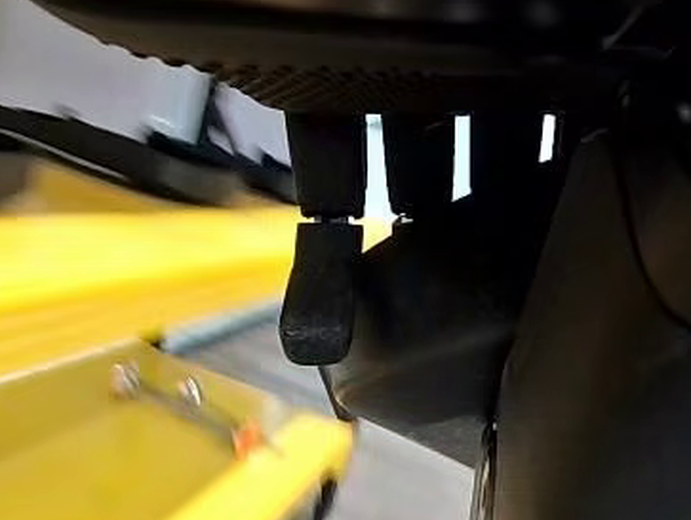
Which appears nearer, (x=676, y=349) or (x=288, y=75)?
(x=676, y=349)

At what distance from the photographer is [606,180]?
6.1 centimetres

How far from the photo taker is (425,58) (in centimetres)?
5.9

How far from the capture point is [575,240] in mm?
67

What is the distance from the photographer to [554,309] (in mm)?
73

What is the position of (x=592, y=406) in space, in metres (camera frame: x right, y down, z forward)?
(0.029, 0.018, 0.067)

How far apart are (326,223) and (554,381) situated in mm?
78

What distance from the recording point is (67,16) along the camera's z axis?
65 mm

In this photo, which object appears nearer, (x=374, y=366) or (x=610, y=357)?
(x=610, y=357)

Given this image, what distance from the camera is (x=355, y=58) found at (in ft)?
0.20

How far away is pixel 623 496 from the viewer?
7.0 cm

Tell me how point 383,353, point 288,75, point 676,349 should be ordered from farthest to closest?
point 383,353 → point 288,75 → point 676,349

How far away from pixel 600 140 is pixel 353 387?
7.7cm

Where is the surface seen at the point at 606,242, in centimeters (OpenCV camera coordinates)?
(2.9, -0.2, 6.1)

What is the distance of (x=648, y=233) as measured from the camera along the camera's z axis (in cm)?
5.5

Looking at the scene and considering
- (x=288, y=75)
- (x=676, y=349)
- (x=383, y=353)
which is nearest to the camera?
(x=676, y=349)

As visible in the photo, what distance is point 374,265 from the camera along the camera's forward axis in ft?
0.42

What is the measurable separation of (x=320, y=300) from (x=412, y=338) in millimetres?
24

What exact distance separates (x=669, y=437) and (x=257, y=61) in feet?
0.21

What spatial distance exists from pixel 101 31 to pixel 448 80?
38 mm

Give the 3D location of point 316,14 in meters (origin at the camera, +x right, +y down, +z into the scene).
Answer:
(-0.003, -0.023, 0.056)

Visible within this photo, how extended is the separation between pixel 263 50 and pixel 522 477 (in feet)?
0.22
